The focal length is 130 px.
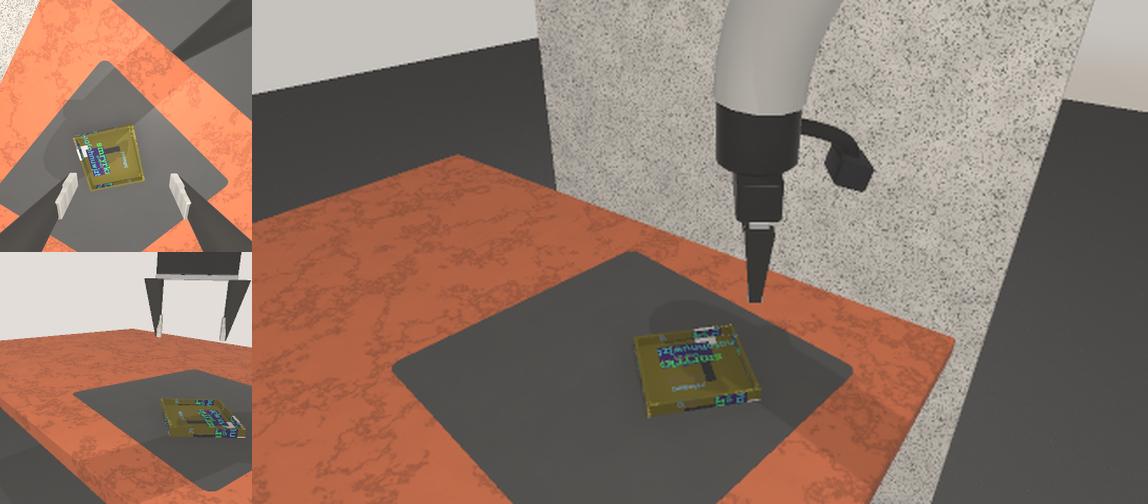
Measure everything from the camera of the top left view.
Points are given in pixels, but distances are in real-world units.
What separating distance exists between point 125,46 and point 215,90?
0.604ft

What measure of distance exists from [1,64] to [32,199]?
0.539m

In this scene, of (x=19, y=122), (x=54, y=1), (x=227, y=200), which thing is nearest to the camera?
(x=54, y=1)

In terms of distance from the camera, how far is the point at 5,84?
0.792 feet

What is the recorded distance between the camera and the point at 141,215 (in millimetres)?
318

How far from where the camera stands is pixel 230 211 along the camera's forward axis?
319mm

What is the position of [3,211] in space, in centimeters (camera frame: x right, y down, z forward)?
(-29.0, 20.1, 31.1)

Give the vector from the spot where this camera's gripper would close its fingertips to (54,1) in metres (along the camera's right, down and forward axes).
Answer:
(-0.113, -0.247, 0.093)

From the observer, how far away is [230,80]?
93.1cm

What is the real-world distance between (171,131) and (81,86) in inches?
7.70

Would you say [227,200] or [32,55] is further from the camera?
[227,200]

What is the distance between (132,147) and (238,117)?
0.220m

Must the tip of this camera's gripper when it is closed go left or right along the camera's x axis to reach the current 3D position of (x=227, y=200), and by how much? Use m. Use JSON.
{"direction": "right", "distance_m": 0.242}

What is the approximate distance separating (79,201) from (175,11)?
3.653 feet

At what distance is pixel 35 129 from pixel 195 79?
0.323 metres

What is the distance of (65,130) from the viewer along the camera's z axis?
264 millimetres

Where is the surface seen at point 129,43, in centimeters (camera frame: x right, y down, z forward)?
(0.5, -14.2, 22.7)

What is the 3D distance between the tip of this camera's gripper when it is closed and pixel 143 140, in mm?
158

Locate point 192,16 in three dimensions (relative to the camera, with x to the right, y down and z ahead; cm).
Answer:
(42.2, -68.9, 83.3)

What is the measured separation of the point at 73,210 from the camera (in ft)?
1.025

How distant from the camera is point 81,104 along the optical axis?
0.825 ft

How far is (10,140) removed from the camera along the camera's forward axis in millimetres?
268

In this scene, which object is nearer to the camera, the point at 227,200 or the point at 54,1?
the point at 54,1

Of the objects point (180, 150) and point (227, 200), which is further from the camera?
point (227, 200)

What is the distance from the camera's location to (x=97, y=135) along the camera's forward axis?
0.866ft

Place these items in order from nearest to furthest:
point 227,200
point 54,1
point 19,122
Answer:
1. point 54,1
2. point 19,122
3. point 227,200
